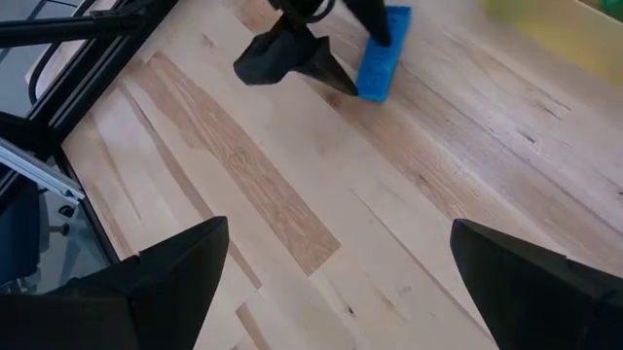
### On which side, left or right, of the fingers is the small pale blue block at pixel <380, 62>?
Right

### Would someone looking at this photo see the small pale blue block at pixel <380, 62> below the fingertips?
No

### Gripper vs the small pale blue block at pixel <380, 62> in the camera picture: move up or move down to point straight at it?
Up

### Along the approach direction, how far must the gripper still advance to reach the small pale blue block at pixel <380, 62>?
Approx. 22.8 cm

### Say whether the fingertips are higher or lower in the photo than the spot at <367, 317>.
Higher

